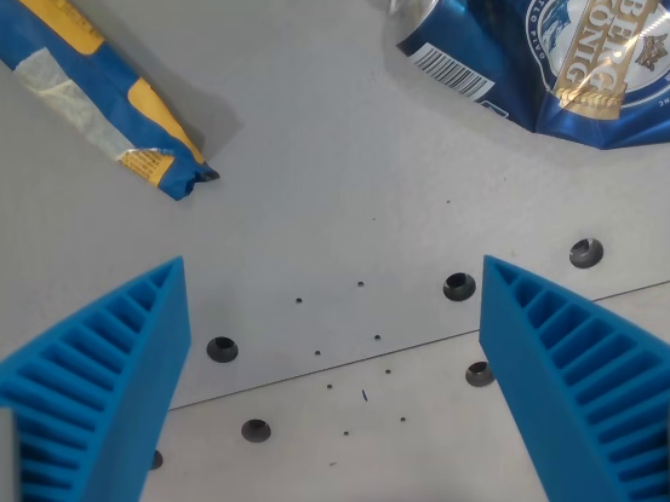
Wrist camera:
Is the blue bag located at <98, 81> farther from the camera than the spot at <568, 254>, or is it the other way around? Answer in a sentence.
Looking at the blue bag located at <98, 81> and the spot at <568, 254>, the one further back is the spot at <568, 254>.
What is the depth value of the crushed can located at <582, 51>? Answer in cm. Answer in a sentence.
Seen from the camera, the crushed can located at <582, 51> lies at a depth of 32.9 centimeters.
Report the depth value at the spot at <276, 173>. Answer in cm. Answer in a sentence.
In camera coordinates, the spot at <276, 173> has a depth of 38.2 centimeters.
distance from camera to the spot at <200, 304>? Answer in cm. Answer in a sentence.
The distance between the camera and the spot at <200, 304> comes out to 41.2 centimeters.
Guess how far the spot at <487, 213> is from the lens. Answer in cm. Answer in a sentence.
From where the picture was taken, the spot at <487, 213> is about 39.2 centimeters away.
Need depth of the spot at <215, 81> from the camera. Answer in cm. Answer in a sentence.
The distance between the camera and the spot at <215, 81> comes out to 36.3 centimeters.
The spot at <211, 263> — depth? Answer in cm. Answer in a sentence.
Relative to the camera, the spot at <211, 263> sits at a depth of 40.2 centimeters.
